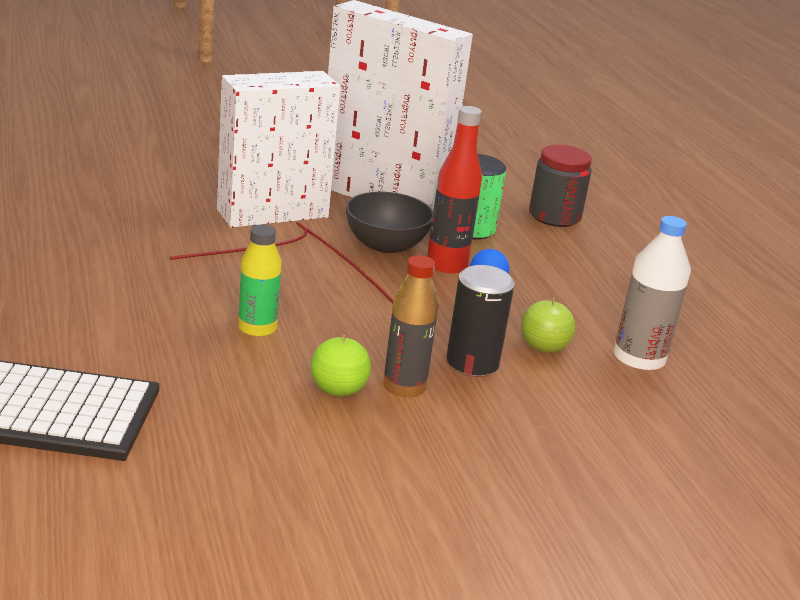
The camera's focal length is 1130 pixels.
Operator: Distance of the bowl at (388, 216) from camera < 0.8 metres?
Options: No | Yes
Robot: No
Operator: Check whether the distance from the camera to the jar at (560, 185) is below 3 metres.
Options: Yes | No
Robot: Yes
Operator: From where this photo was taken, how far away is the bottle at (654, 299)?
Options: 1.4 metres | 0.5 metres | 2.4 metres | 0.8 metres
Robot: 1.4 metres
Operator: how far apart the bowl at (388, 216) and the bottle at (654, 299)
Options: 0.5 metres | 0.2 metres
Robot: 0.5 metres
Operator: Pixel (582, 236) vs pixel (91, 427): how much deeper into the scene is the first?
Options: 0.2 metres | 0.3 metres | 0.6 metres | 1.0 metres
Robot: 0.6 metres
Operator: For pixel (487, 326) and pixel (374, 80), which is farther from the camera?
Options: pixel (374, 80) | pixel (487, 326)
Robot: pixel (374, 80)
Operator: What distance separates pixel (13, 93) from the camera?
Options: 2.0 metres | 3.7 metres
Robot: 2.0 metres
